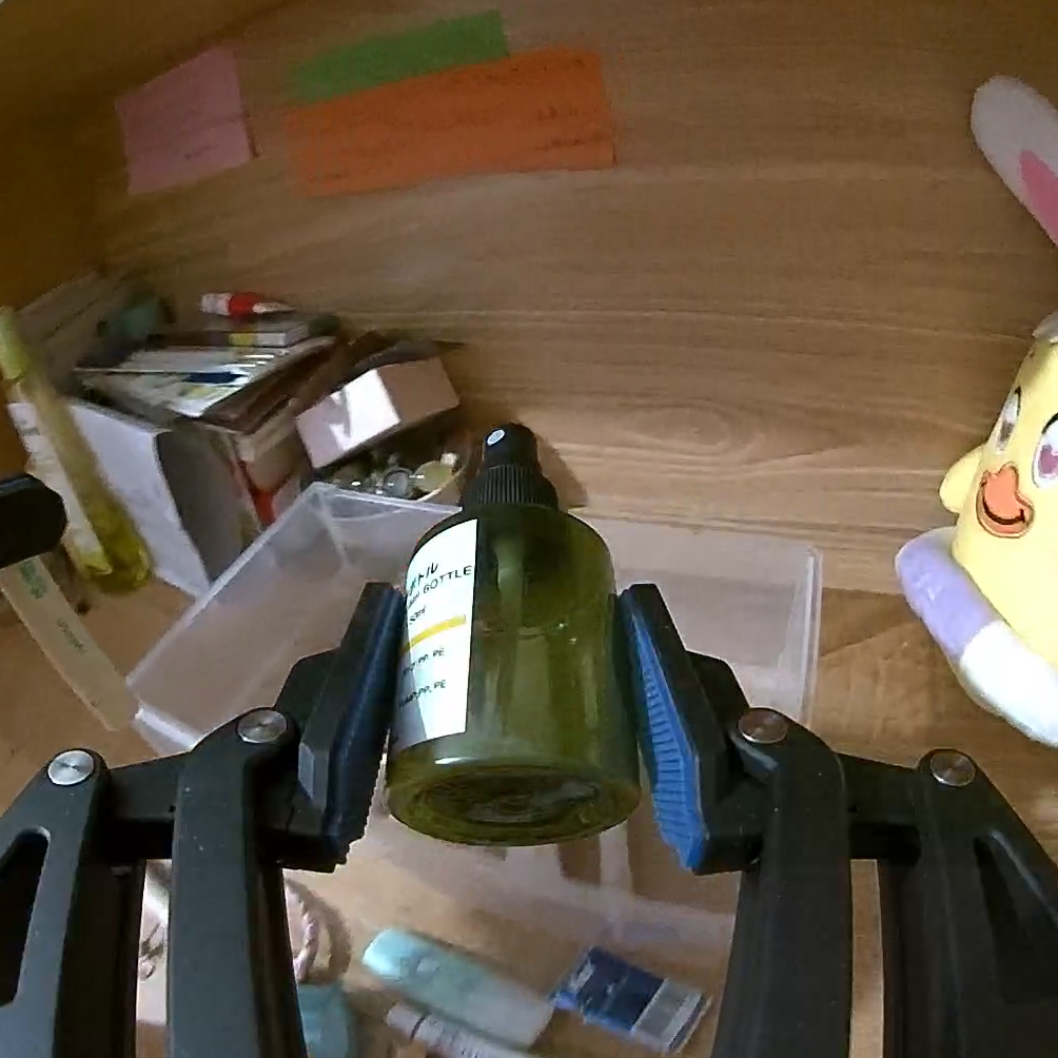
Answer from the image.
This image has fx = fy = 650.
In this photo, of the bin and the green spray bottle, the one closer to the camera is the green spray bottle.
Side to side, the width of the green spray bottle is about 3.5 centimeters.
Going straight from the green spray bottle at [517, 649] to the bin at [782, 619] covers 21.7 centimeters.
